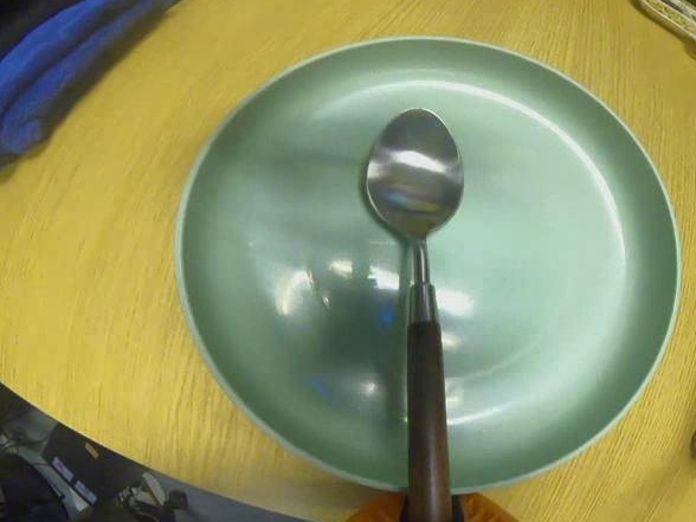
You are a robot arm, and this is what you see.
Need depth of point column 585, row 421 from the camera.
4.6 in
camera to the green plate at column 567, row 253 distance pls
5.7 in
